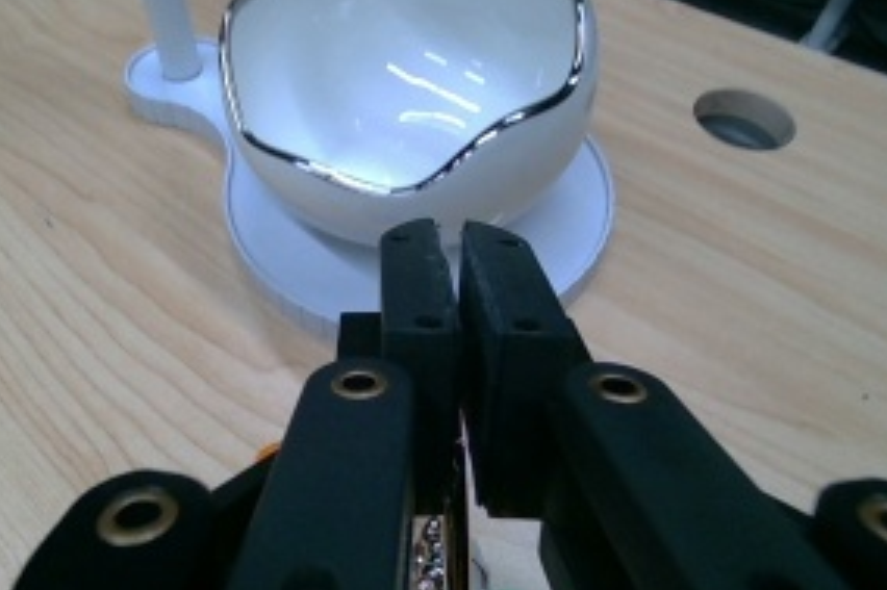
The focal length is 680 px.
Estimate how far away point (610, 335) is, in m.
0.261
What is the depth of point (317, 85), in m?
0.279
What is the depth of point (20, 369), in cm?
25.4
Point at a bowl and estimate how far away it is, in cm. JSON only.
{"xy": [410, 29], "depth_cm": 29.4}
